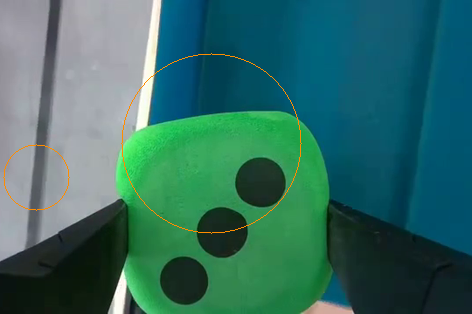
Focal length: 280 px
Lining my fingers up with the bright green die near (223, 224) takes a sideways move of 2 mm left.
